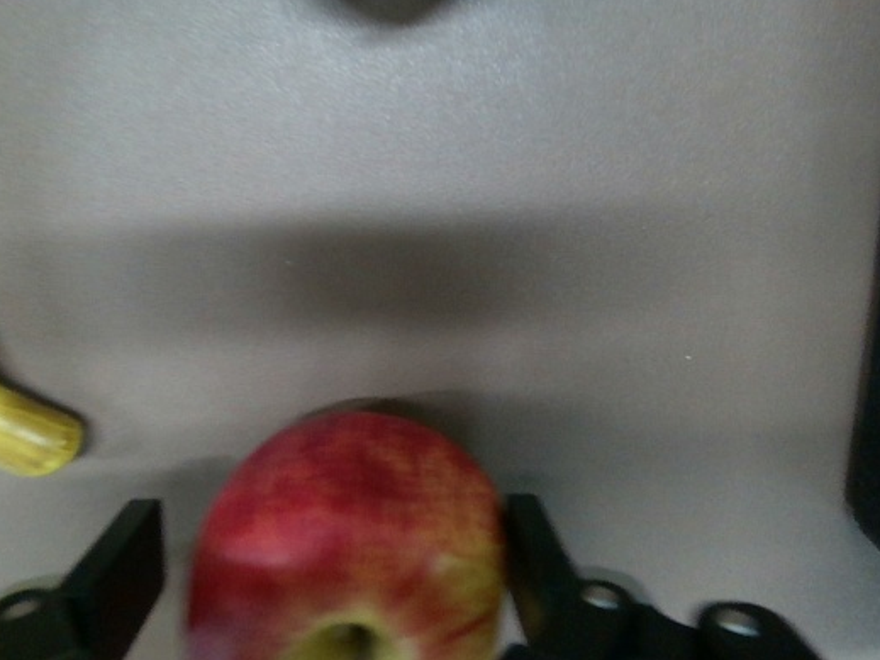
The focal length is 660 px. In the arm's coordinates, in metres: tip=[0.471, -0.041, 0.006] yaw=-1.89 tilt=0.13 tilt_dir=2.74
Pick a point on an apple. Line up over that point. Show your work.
Apple: at (345, 543)
Where the gripper would land: (335, 518)
Offset right in the picture: about 0.005 m
Offset up in the picture: about 0.023 m (measured in the arm's xy plane; from this camera angle, the point appears below the landing spot)
Picture right, in the arm's axes = (cos(yaw), sin(yaw)) = (cos(-1.89), sin(-1.89)) = (-0.314, -0.949)
Picture up, in the arm's axes = (-sin(yaw), cos(yaw)) = (0.949, -0.314)
Move = offset right * picture right + offset up * picture up = 0.005 * (-0.314, -0.949) + 0.023 * (0.949, -0.314) = (0.020, -0.012) m
New position = tip + move = (0.471, -0.041) + (0.020, -0.012) = (0.491, -0.053) m
Length of the move = sqrt(0.020^2 + (-0.012)^2) = 0.023 m
Lined up before moving (within 0.02 m)? 0.023 >= 0.02, so no
